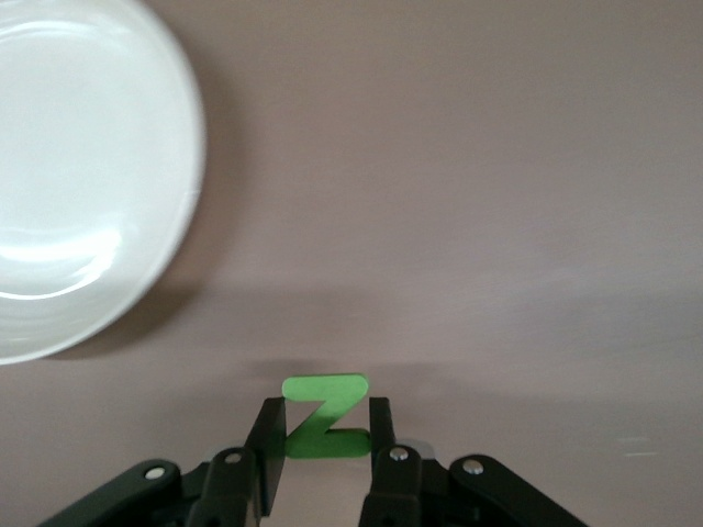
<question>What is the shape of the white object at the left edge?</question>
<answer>Round</answer>
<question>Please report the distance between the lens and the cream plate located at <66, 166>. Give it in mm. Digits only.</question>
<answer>229</answer>
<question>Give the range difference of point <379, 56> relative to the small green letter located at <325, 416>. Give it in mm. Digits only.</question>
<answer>79</answer>
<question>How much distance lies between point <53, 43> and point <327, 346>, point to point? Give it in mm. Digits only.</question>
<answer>225</answer>
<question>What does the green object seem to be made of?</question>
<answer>Plastic or foam</answer>
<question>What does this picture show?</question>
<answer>A black gripper holds a green letter Z above a plain, pale surface, with part of a shiny white plate-like object at the upper left.</answer>
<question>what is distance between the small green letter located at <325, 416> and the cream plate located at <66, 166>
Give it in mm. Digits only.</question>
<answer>198</answer>
